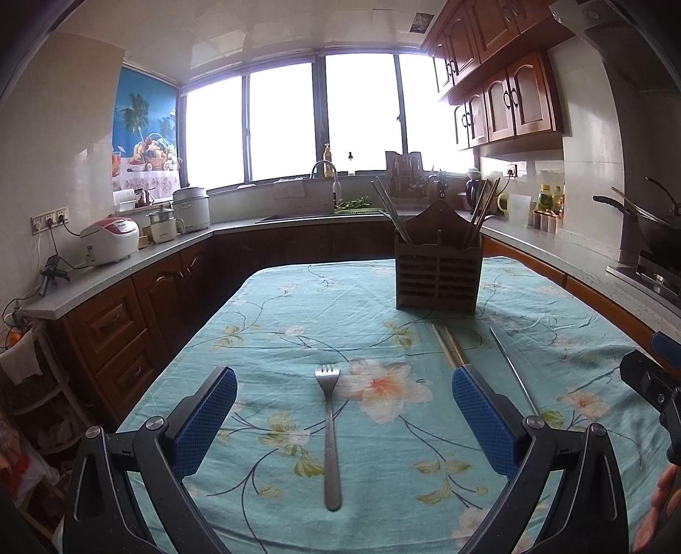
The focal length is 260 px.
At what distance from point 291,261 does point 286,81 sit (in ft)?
5.315

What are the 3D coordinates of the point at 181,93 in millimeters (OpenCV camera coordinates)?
(-1629, -2005, 1696)

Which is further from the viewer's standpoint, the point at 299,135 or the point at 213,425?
the point at 299,135

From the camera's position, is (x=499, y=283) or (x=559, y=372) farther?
(x=499, y=283)

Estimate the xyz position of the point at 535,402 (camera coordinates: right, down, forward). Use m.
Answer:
(0.228, 0.129, 0.231)

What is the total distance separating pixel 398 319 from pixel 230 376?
379 mm

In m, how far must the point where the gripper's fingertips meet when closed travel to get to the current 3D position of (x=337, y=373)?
0.192

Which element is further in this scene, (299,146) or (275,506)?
(299,146)

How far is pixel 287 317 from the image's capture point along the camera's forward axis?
1.573ft

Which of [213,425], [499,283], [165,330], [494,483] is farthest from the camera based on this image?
[165,330]

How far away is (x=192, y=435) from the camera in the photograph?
0.066 meters

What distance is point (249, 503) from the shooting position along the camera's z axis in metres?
0.159

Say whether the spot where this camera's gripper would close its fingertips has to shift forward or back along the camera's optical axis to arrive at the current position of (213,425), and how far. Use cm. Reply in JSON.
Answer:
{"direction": "back", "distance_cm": 5.0}

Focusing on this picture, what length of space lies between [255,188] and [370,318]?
187.8 centimetres

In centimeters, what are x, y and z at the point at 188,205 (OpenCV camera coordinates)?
(-104.4, -59.0, 148.9)

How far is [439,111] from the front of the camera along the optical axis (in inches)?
68.29

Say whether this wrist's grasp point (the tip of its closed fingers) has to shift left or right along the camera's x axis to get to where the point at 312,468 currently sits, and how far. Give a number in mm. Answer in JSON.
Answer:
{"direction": "left", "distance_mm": 28}

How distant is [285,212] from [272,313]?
5.458 ft

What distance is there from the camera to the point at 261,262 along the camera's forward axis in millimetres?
1532

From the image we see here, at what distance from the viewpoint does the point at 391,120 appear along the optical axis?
5.734 feet

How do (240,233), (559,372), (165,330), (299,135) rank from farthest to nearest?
(299,135)
(240,233)
(165,330)
(559,372)

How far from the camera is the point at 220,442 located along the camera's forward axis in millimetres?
220

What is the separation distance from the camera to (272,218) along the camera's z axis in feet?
5.947

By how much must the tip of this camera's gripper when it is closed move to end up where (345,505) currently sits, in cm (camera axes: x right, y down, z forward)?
(0.2, 13.7, 3.1)

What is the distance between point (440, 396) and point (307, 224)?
129.9cm

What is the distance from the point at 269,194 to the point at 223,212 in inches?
17.79

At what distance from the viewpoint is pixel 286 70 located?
162.1cm
